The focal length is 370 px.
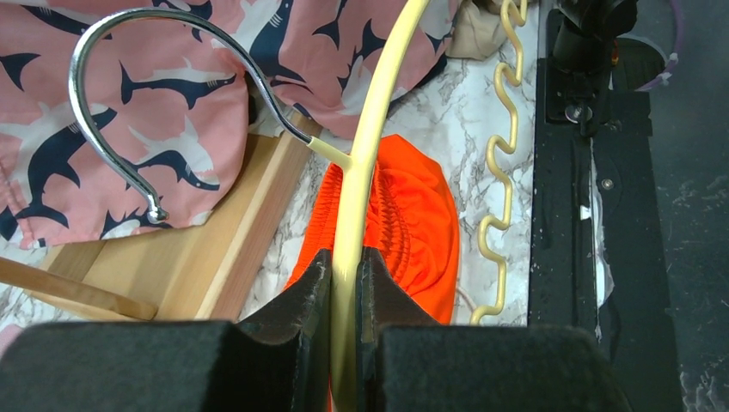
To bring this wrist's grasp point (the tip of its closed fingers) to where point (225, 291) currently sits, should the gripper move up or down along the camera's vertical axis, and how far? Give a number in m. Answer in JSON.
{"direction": "down", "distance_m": 0.064}

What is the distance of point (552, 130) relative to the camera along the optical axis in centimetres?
44.7

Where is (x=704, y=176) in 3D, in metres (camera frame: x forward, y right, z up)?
(0.389, 0.356, 0.036)

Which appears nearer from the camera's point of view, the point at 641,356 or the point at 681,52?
the point at 641,356

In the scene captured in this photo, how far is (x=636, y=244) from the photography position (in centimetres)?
37.1

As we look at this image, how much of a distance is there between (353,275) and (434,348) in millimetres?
86

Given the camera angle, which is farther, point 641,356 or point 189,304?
point 189,304

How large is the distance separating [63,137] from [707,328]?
0.679m

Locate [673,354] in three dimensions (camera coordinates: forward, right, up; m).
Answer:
(0.325, 0.270, -0.128)

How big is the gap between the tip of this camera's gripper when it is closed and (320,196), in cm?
22.7

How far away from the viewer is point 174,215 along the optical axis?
1.480ft

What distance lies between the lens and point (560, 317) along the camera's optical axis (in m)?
0.355

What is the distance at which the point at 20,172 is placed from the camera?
0.406 metres

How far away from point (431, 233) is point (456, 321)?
92 millimetres

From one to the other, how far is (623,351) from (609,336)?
0.016m

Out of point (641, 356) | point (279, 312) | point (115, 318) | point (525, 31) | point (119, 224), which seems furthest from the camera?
point (525, 31)

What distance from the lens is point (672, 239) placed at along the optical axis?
0.368 m

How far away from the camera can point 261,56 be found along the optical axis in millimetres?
367

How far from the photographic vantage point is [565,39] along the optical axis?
439 millimetres

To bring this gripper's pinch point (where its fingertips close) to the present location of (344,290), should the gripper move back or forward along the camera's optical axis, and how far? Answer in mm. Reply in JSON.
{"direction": "back", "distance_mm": 34}

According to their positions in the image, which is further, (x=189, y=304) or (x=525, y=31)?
(x=525, y=31)

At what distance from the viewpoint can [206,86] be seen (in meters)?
0.394

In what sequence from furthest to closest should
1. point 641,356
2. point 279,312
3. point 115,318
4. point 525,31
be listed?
point 525,31 → point 115,318 → point 641,356 → point 279,312

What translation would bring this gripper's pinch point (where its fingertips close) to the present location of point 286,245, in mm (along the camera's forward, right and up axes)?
(290, -89, -23)

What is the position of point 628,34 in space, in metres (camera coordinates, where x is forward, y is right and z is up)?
(0.492, 0.349, 0.235)

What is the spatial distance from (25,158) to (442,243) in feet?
1.503

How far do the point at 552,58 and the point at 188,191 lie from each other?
490mm
